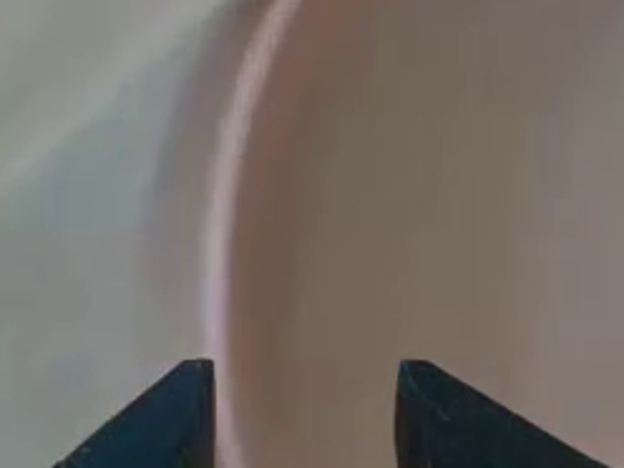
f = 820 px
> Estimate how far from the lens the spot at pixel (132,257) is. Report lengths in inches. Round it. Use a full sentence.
The distance between the lens and the spot at pixel (132,257) is 5 in.
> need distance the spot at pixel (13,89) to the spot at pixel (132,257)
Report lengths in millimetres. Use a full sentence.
Measured in 3D, the distance from the spot at pixel (13,89) to the spot at pixel (132,257) is 34 mm.
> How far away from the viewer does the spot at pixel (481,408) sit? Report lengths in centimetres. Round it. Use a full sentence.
In this image, the depth of the spot at pixel (481,408) is roughly 9 cm.
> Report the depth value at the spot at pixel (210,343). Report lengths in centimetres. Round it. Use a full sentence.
Measured from the camera, the spot at pixel (210,343) is 14 cm away.
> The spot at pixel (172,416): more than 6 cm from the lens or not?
Yes.
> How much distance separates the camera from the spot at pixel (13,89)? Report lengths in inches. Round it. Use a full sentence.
The estimated depth of the spot at pixel (13,89) from the camera is 5 in.
